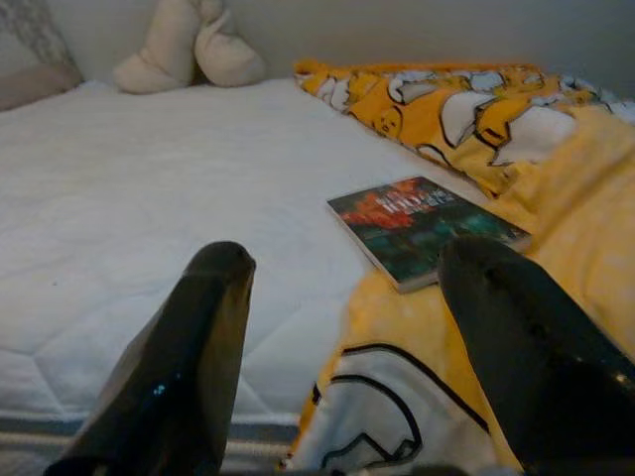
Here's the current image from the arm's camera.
Depth difference? the spot at 26,19 vs. the spot at 379,397. Report lengths in cm.
=> 98.5 centimeters.
Give the depth of the dark book located at 427,225 relative to the camera. Report lengths in cm.
=> 43.5 centimeters.
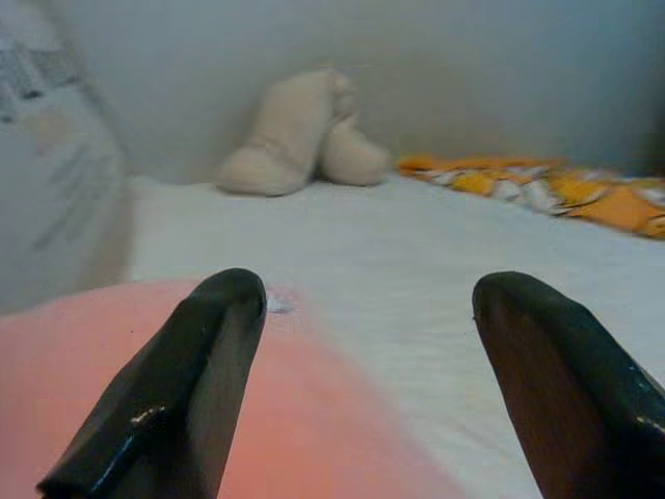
Depth difference? the spot at 562,194 vs. the spot at 431,429. Report lengths in cm.
=> 67.7 centimeters.
Give the depth of the spot at 515,347 relative to the camera. Report lengths in cm.
=> 8.5 centimeters.
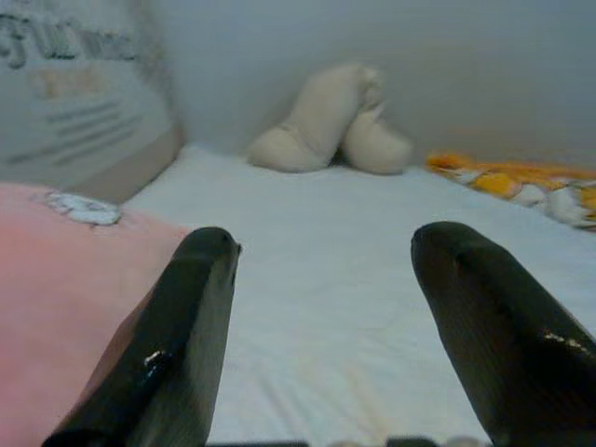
Depth difference? the spot at 91,118 vs. the spot at 246,412. Report lengths in cm.
=> 36.3 centimeters.
Give the depth of the spot at 115,98 relative to the camera. Report lengths in cm.
=> 78.1 centimeters.
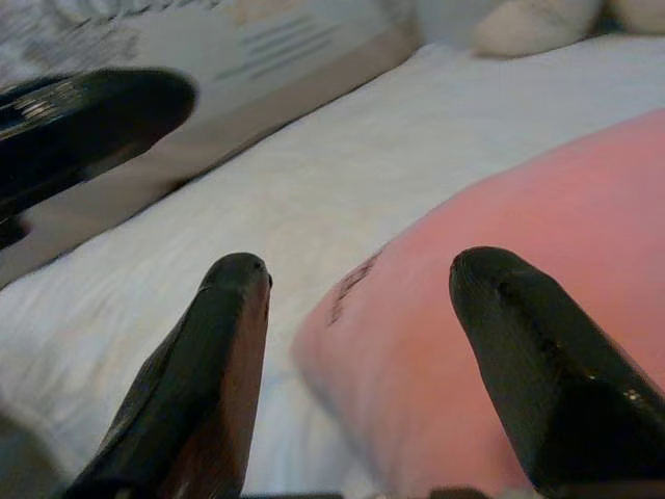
Depth difference? the pillow located at 499,228 vs. the spot at 522,330. Report lengths in cm.
=> 12.8 centimeters.
Give the depth of the spot at 397,335 relative to the camera. Report lengths in cm.
=> 19.5 centimeters.
